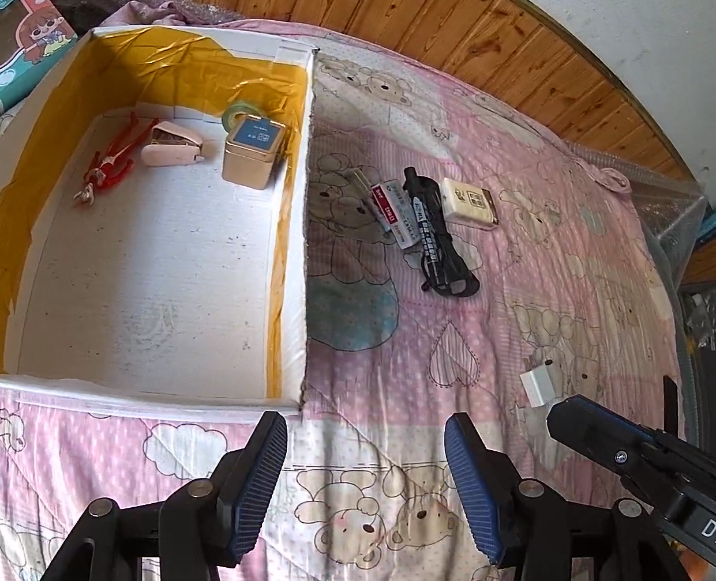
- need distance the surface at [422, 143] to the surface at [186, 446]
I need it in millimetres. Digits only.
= 448
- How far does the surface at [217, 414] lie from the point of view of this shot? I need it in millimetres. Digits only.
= 143
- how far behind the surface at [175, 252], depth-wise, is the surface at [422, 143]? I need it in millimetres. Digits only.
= 182
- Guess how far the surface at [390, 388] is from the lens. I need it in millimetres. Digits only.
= 302
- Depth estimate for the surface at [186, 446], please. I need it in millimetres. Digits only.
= 221
